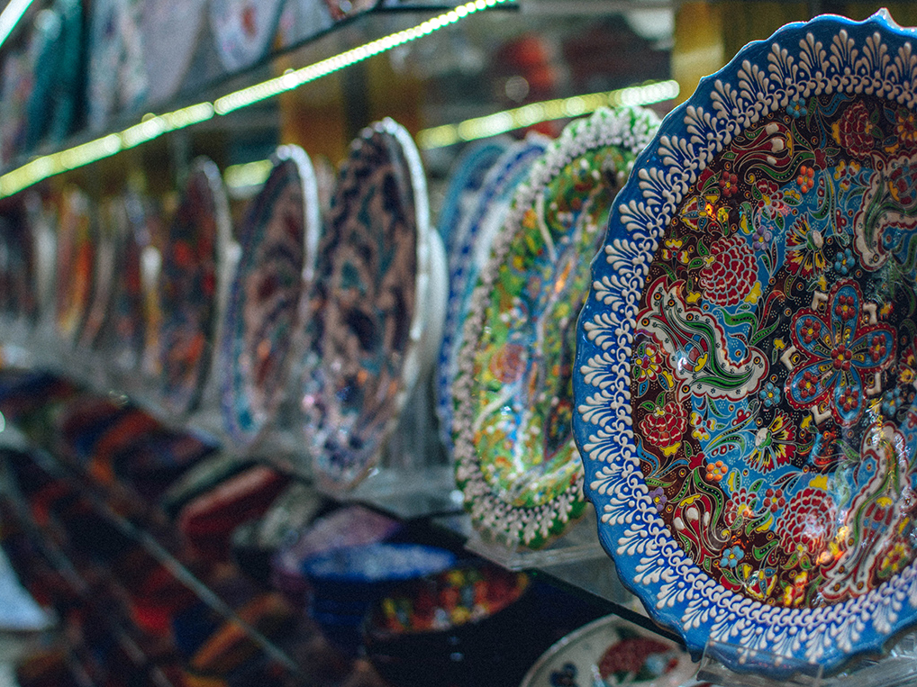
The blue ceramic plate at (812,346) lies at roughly 26.7 inches from the camera.
